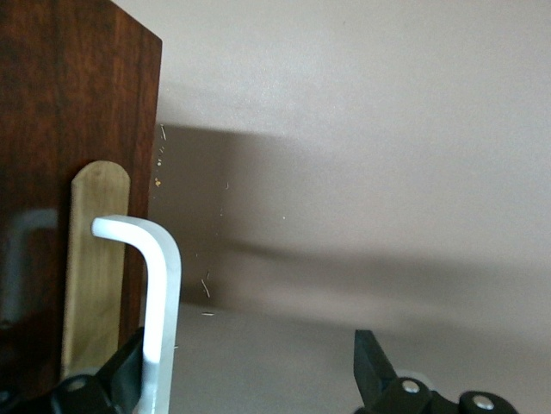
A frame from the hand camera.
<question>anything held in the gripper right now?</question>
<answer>No, nothing is gripped, though the left finger is right by the white lever handle.</answer>
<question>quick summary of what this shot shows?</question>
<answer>A dark wood panel with a pale lever handle on a brass-coloured plate, two black gripper fingers at the bottom edge, and a plain grey background with bits of debris.</answer>
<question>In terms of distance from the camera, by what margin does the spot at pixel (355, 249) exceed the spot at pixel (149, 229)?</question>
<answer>14.7 cm.</answer>
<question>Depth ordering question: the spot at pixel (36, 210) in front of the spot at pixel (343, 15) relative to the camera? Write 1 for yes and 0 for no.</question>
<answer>1</answer>
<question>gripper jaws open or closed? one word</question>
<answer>Open</answer>
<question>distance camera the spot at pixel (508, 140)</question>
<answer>25.1 cm.</answer>
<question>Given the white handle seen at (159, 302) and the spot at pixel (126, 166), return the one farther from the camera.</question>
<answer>The spot at pixel (126, 166).</answer>
